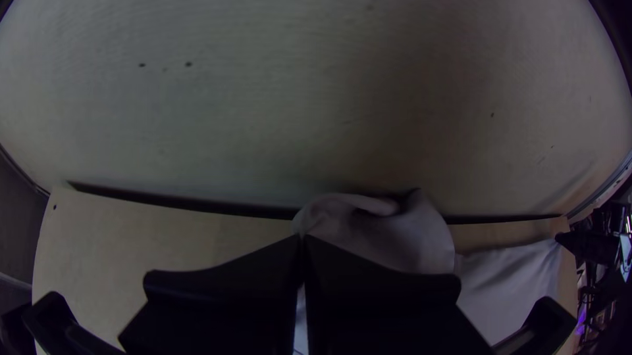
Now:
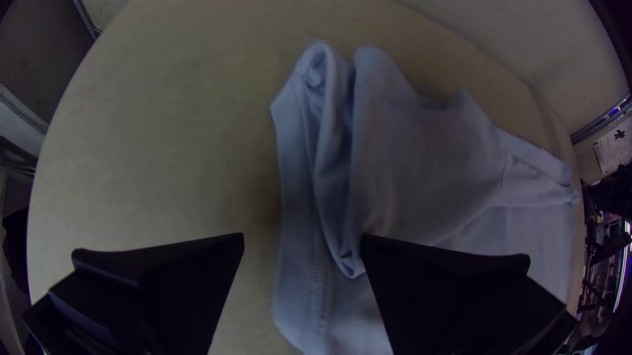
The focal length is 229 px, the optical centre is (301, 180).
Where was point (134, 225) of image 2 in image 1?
out of view
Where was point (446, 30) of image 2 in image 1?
[446, 225]
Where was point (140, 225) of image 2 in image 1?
out of view
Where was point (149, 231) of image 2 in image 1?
out of view
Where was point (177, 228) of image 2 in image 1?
out of view
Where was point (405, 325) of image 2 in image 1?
on the gripper
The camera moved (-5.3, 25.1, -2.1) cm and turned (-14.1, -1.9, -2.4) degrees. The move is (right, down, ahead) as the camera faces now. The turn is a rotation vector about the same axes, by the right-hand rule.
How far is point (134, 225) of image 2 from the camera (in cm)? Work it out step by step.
Same point in image 1: out of view, so can't triangulate
Depth by eye: about 12.0 cm
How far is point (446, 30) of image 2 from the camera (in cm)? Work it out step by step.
Same point in image 1: (446, 225)
Lens distortion: too large to triangulate
Depth by eye: about 25.4 cm
